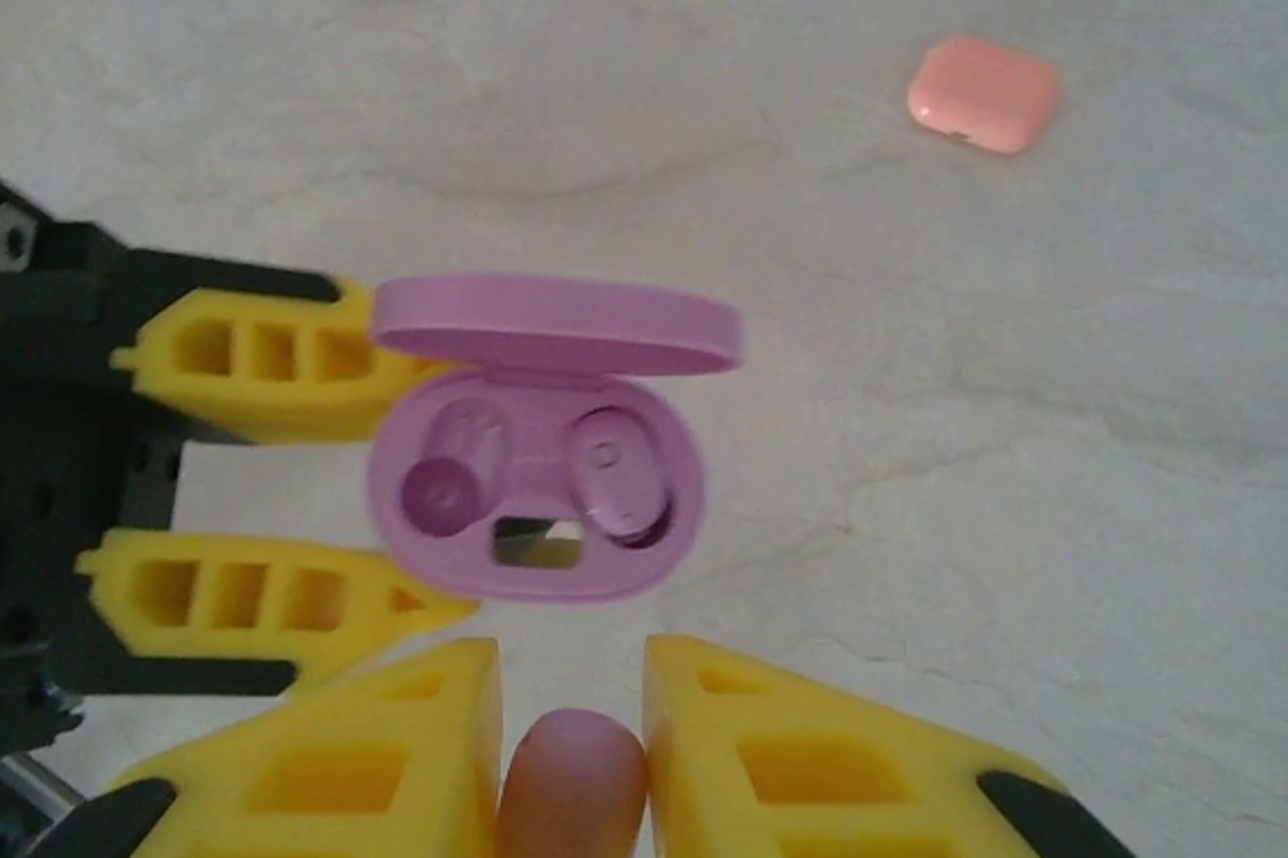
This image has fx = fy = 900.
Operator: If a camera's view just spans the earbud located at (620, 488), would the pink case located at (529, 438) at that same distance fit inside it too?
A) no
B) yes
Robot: A)
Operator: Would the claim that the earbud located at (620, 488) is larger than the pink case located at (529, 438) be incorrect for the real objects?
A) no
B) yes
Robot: B)
